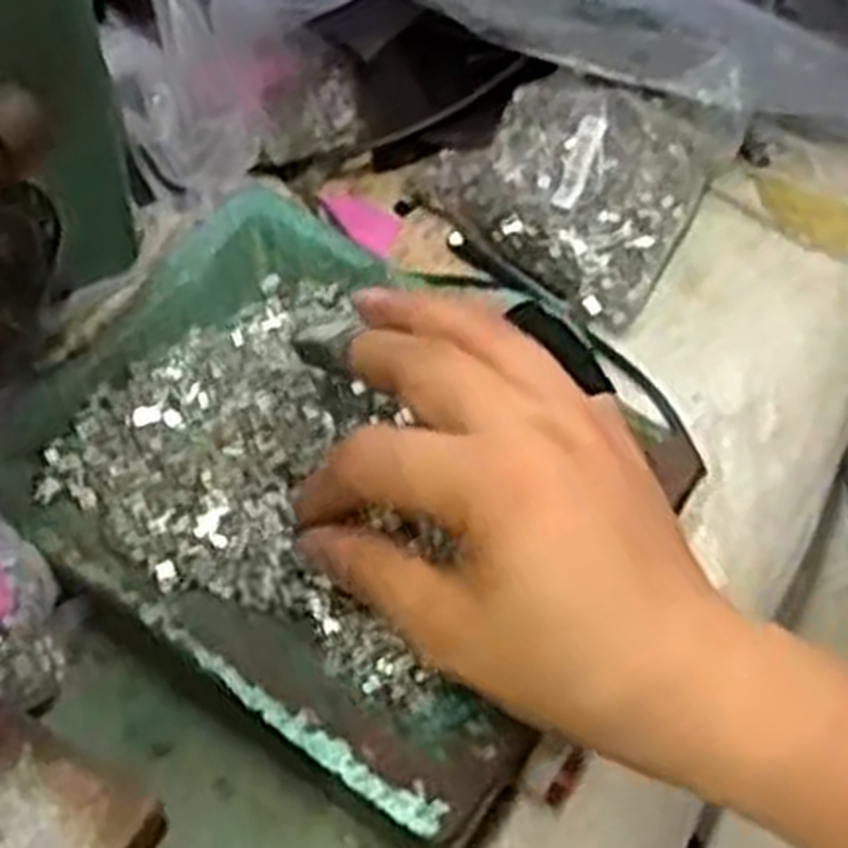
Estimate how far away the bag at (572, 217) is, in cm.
61.8
